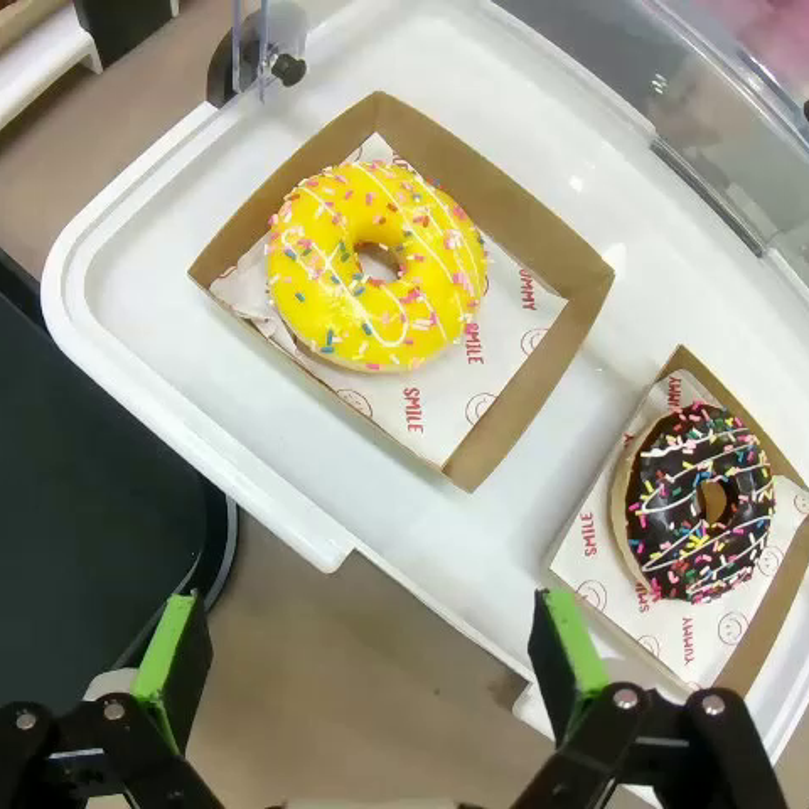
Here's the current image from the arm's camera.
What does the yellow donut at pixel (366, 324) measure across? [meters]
About 0.090 m.
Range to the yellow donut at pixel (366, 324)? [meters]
It's about 0.234 m away.
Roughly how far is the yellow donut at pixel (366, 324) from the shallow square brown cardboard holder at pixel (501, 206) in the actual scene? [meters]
Just about 0.098 m.
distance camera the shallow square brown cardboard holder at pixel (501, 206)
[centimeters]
Around 27.0 cm.
